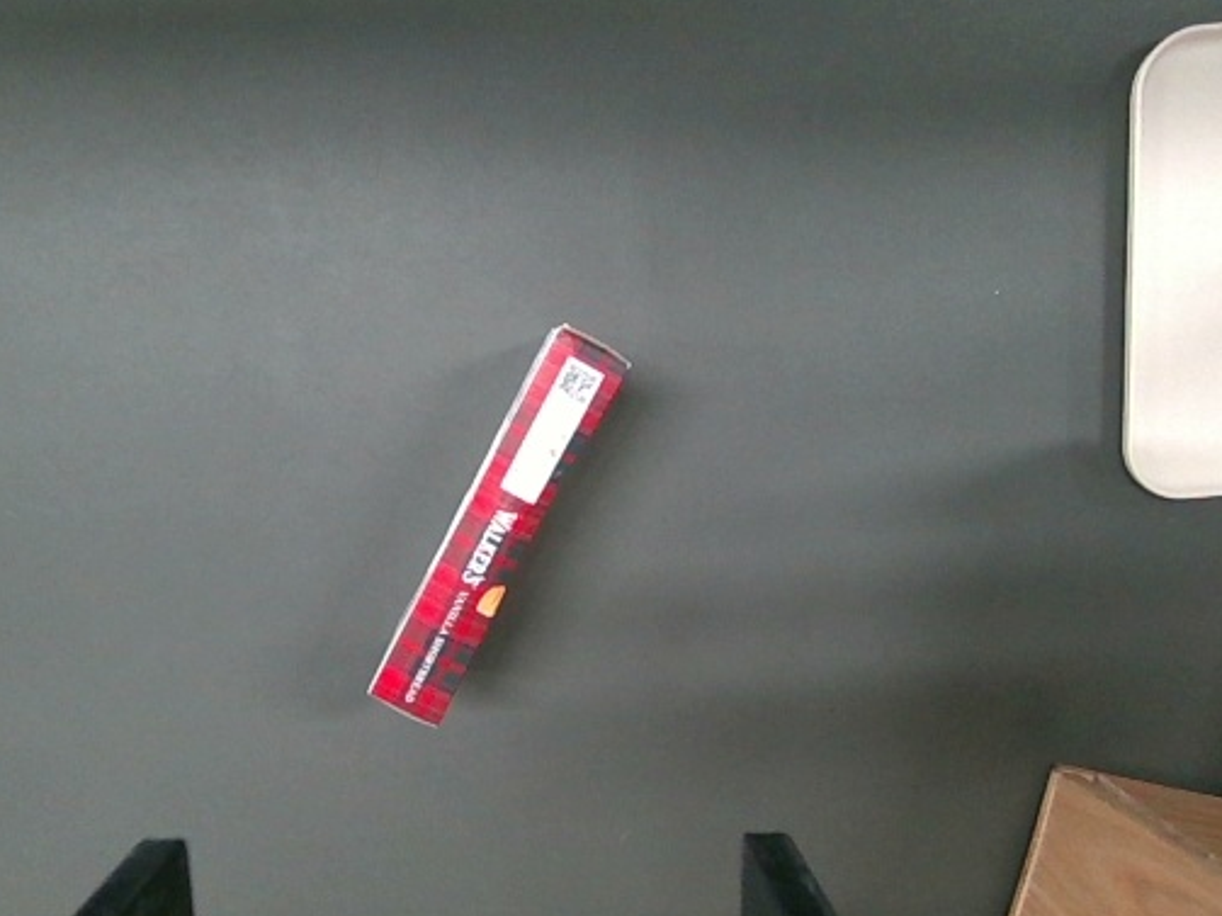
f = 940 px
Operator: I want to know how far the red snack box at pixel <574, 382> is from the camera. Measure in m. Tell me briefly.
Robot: The depth of the red snack box at pixel <574, 382> is 0.457m.
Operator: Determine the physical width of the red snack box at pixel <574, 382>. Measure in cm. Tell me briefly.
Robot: The real-world width of the red snack box at pixel <574, 382> is close to 3.9cm.
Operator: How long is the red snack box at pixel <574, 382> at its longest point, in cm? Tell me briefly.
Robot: At full length, the red snack box at pixel <574, 382> measures close to 21.3cm.
